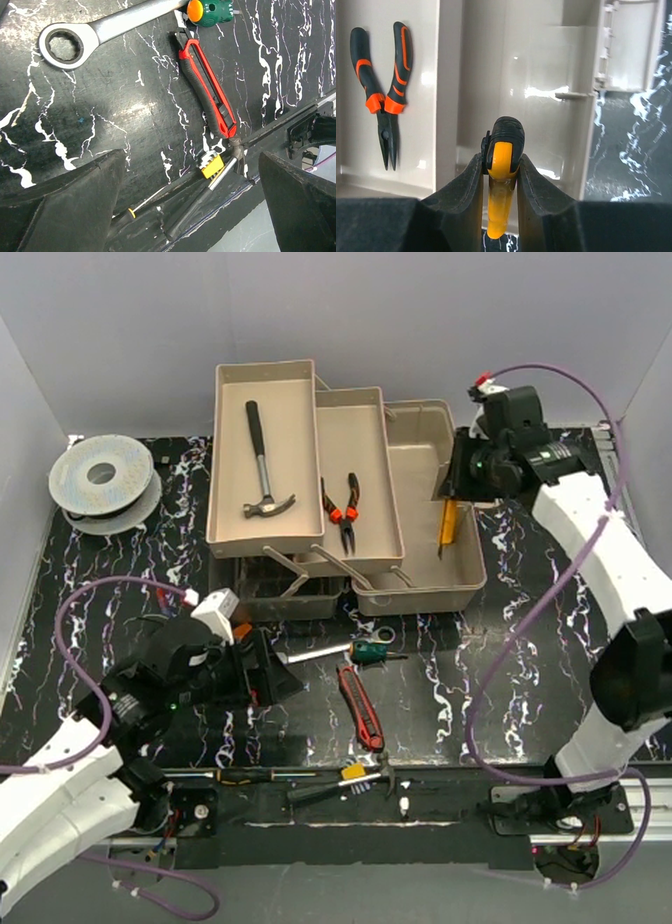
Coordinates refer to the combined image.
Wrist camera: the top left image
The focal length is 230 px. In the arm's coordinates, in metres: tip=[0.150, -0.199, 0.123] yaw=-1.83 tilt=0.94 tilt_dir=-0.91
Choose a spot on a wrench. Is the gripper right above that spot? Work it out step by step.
Wrench: at (65, 46)
Going straight down, the gripper lands at: (122, 130)
Offset right in the picture ≈ -0.046 m
Offset up in the picture ≈ 0.078 m
Picture right, in the arm's axes = (cos(yaw), sin(yaw)) = (cos(-1.83), sin(-1.83)) = (-0.256, -0.967)
Picture up, in the arm's axes = (-sin(yaw), cos(yaw)) = (0.967, -0.256)
Move = offset right × picture right + offset up × picture up = -0.046 × (-0.256, -0.967) + 0.078 × (0.967, -0.256) = (0.087, 0.025) m
New position = tip + move = (0.150, -0.199) + (0.087, 0.025) = (0.237, -0.174) m
Length of the move = √(0.087² + 0.025²) = 0.091 m
Lined up (within 0.02 m)? 0.091 ≥ 0.02, so no
